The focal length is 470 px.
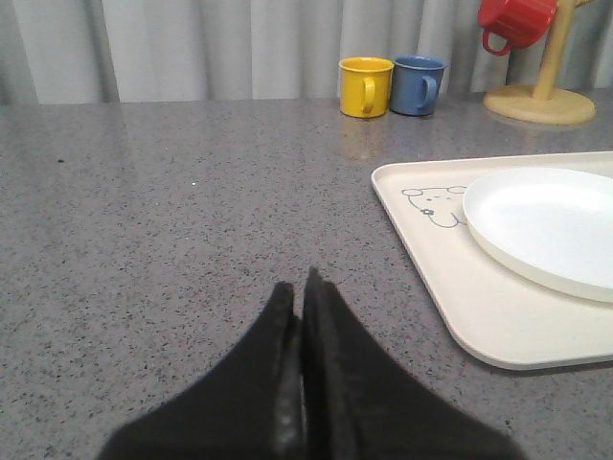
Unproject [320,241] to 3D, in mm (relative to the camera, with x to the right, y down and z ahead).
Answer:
(11, 28, 400)

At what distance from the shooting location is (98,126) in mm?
640

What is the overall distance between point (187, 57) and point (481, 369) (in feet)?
1.965

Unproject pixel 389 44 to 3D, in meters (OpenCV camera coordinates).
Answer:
(0.129, -0.257, 0.740)

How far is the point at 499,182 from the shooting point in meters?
0.466

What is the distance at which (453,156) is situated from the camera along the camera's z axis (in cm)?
55.7

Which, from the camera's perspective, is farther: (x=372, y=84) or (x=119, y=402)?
(x=372, y=84)

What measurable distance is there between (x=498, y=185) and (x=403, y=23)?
374 mm

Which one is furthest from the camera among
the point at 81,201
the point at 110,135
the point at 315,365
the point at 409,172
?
the point at 110,135

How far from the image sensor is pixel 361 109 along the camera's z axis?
2.182ft

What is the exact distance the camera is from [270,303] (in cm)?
11.2

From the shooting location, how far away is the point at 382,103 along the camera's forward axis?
67.0 centimetres

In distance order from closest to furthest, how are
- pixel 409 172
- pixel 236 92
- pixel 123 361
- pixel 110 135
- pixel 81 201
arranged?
pixel 123 361
pixel 81 201
pixel 409 172
pixel 110 135
pixel 236 92

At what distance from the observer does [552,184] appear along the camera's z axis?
0.468m

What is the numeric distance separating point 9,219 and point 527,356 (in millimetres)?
434

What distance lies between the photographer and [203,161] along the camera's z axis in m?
0.542

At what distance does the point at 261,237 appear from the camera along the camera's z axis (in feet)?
1.324

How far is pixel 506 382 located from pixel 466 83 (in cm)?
62.0

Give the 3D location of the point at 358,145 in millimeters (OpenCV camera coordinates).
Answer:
(64, -80, 588)

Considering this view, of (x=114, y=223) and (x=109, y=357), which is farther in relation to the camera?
(x=114, y=223)

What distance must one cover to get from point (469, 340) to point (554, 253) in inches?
5.74

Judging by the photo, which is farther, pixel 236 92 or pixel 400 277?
pixel 236 92

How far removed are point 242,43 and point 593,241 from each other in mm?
538
